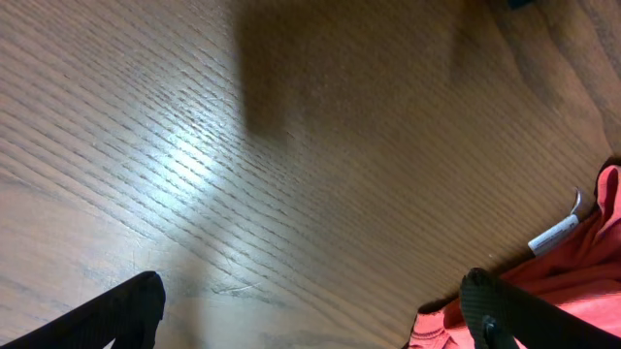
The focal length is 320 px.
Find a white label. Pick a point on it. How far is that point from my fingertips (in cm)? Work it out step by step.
Where the fingertips would meet: at (309, 286), depth ≈ 9.5 cm
White label: at (553, 236), depth ≈ 19.5 cm
Ahead = object depth - fingertip depth = 19.5 - 9.5 = 10.0 cm
Right of the fingertips ≈ 15.2 cm
Down from the fingertips ≈ 0.5 cm
Total distance = √(ahead² + right² + down²) = √(10.0² + 15.2² + 0.5²) = 18.2 cm
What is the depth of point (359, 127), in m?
0.157
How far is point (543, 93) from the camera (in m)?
0.158
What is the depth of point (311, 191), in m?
0.169
